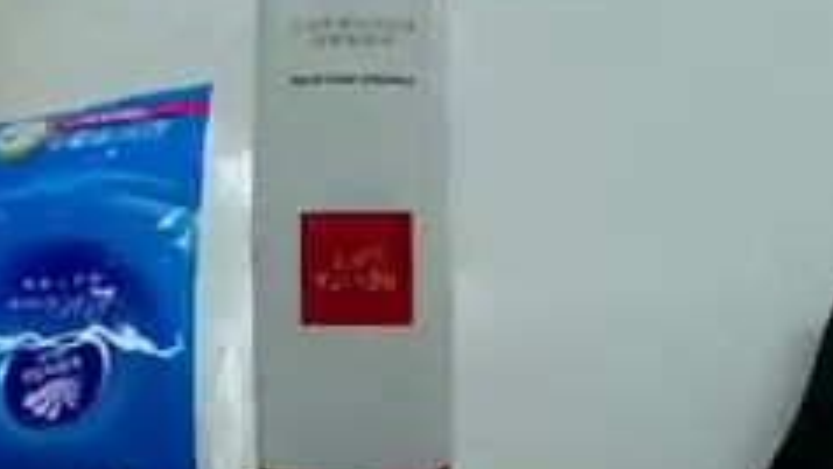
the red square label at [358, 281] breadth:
1.4cm.
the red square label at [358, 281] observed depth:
9.3cm.
